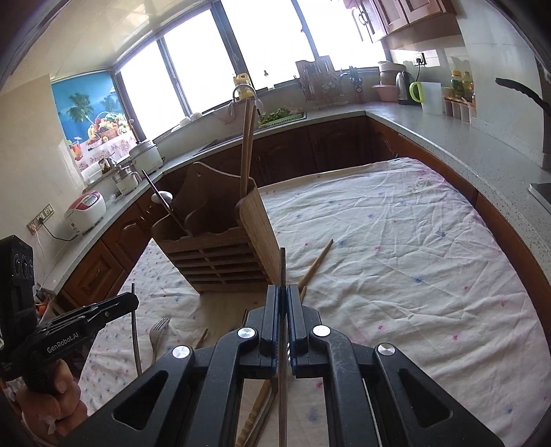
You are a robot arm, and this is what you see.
Compare the depth of the long wooden stick at <317, 261> and point <121, 246>; which is closer to the camera?
long wooden stick at <317, 261>
Guess how far point <330, 122> is from the lens. Give it in centimetres. Round it. Leave out the unit.
105
Estimate the camera's range to point <351, 240>. Give it in centimetres. Round it. Leave out the unit.
32
At what distance from the camera does point <180, 275> appear in centimetres? Round it. Leave out the unit.
38
is point <364, 308> nearer to camera compared to point <138, 221>
Yep
How far away does point <346, 321> sit from the point where this was shot in centimetres? Round it. Leave out the unit.
22
